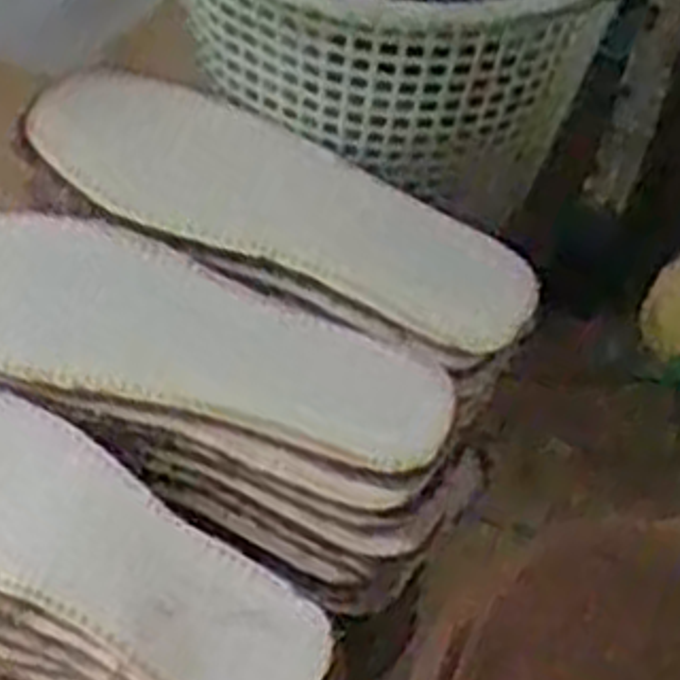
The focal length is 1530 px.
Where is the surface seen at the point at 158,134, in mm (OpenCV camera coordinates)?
(-82, -92, 695)

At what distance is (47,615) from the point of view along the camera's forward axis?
0.588 metres

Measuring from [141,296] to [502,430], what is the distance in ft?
0.745

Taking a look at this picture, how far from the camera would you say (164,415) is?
647 millimetres

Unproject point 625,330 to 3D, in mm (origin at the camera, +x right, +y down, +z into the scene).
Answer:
(150, -4, 815)

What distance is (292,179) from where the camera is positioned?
0.695 m

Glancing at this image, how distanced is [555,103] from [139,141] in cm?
19.1

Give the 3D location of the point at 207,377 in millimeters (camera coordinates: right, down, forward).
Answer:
(-57, 16, 659)

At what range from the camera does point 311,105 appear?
696 millimetres

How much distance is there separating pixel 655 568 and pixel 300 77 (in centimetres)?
29.3

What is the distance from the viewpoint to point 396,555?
64.8 centimetres

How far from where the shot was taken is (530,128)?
717mm

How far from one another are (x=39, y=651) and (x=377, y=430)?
168 millimetres

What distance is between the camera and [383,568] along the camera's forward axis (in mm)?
654

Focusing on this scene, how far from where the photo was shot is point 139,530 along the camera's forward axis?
601mm

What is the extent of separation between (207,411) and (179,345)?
0.035 m

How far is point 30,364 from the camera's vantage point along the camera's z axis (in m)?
0.647

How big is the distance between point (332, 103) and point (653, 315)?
221 millimetres
